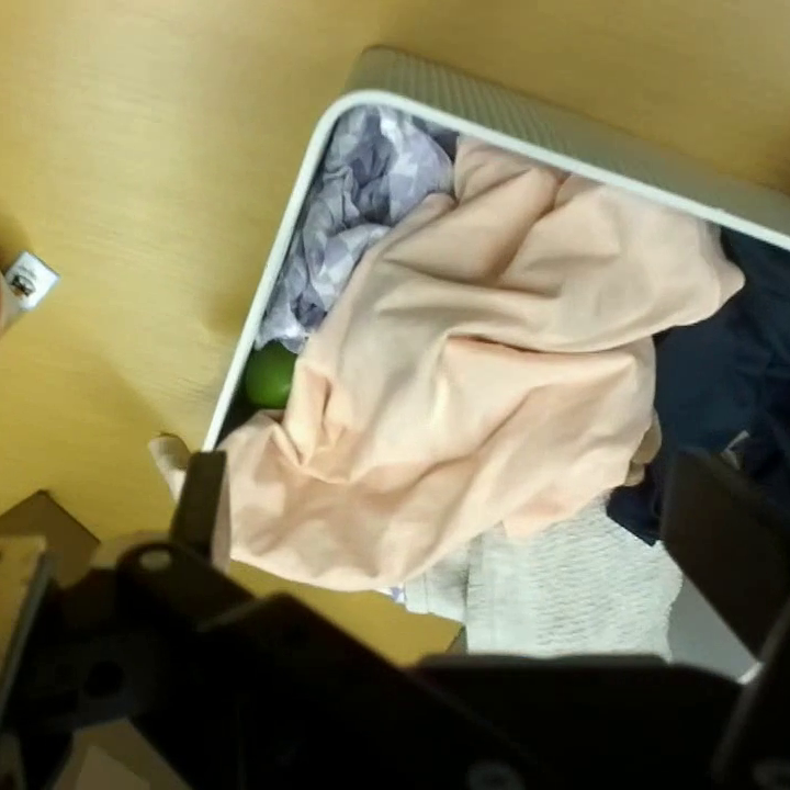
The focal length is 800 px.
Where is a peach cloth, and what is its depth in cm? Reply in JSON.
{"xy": [485, 385], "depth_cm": 46.4}
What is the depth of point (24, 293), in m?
0.598
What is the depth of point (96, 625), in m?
0.106
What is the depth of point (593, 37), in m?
0.462
